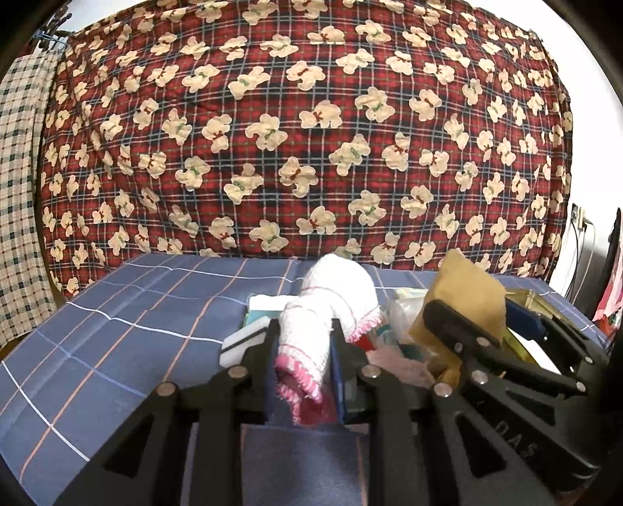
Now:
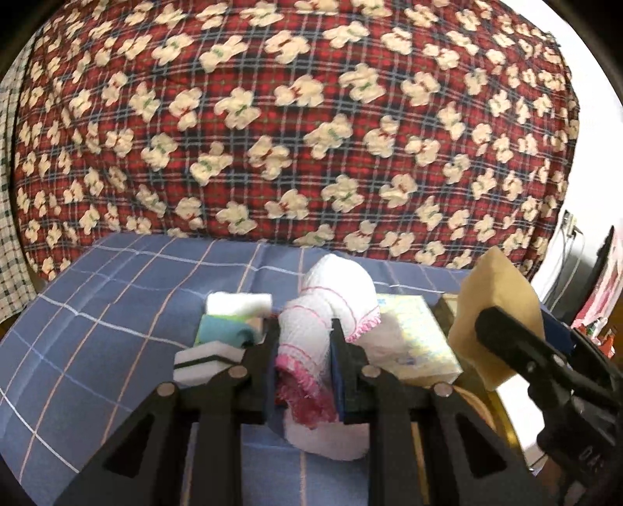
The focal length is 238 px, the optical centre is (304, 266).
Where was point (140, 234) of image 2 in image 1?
[172, 254]
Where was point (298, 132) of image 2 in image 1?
[322, 152]
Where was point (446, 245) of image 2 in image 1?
[465, 252]
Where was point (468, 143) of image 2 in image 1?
[474, 151]
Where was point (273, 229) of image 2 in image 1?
[304, 245]
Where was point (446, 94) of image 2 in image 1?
[448, 107]
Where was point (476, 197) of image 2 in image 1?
[488, 201]
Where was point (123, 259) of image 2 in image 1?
[157, 274]
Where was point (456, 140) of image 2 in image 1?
[463, 149]
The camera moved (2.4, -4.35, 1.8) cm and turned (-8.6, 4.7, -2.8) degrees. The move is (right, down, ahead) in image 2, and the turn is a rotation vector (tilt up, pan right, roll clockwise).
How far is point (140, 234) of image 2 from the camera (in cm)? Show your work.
Same point in image 1: (172, 254)
Lens distortion: too large to triangulate
Depth ≈ 44.1 cm
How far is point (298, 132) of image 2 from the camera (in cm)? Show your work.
Same point in image 1: (322, 152)
Lens distortion: too large to triangulate
Depth ≈ 34.4 cm
